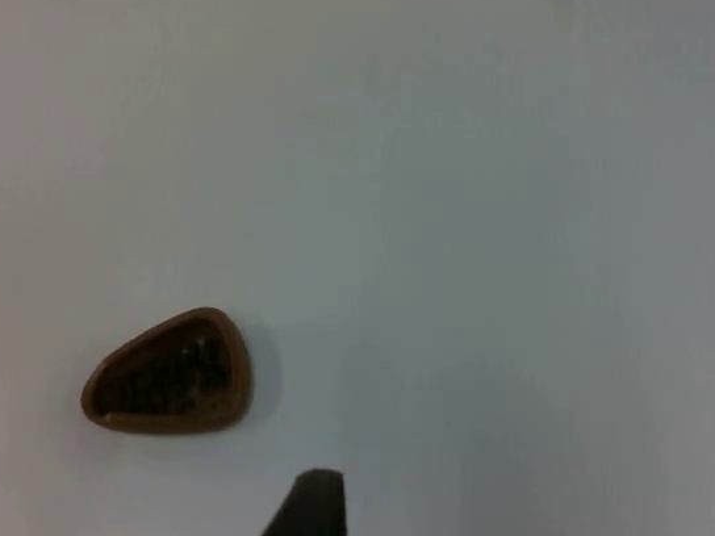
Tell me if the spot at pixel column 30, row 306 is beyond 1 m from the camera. Nope.
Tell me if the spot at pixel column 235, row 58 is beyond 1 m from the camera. Nope.
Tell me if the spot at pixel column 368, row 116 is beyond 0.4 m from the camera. Yep.
